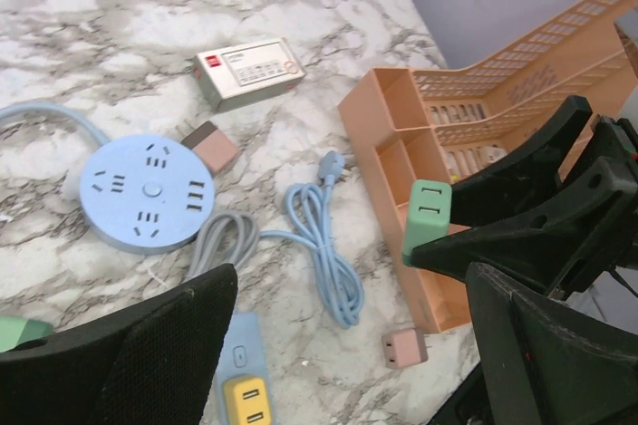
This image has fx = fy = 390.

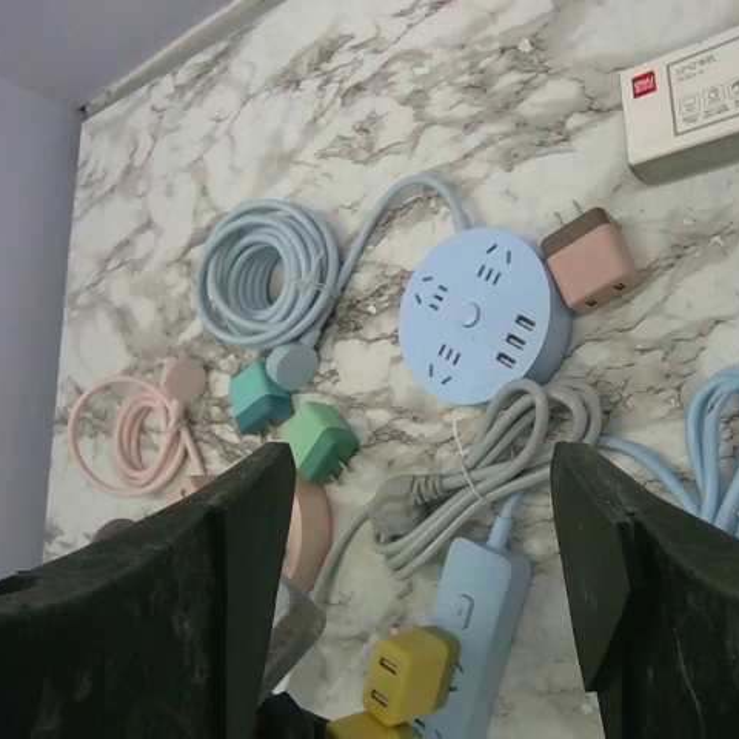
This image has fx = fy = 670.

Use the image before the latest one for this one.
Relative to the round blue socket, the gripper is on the right.
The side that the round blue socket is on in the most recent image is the right.
